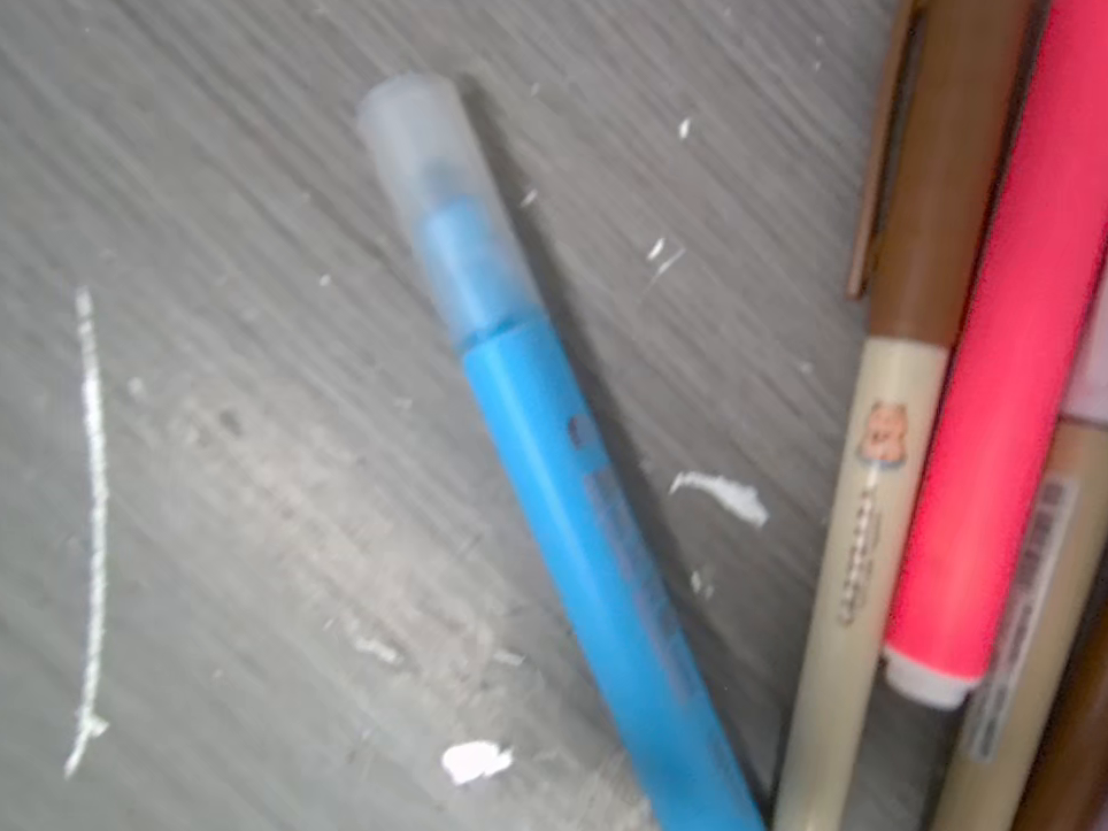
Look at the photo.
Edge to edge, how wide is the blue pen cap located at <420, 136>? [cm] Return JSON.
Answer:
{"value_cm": 1.4}
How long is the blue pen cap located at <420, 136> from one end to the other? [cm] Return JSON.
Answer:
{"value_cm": 3.8}
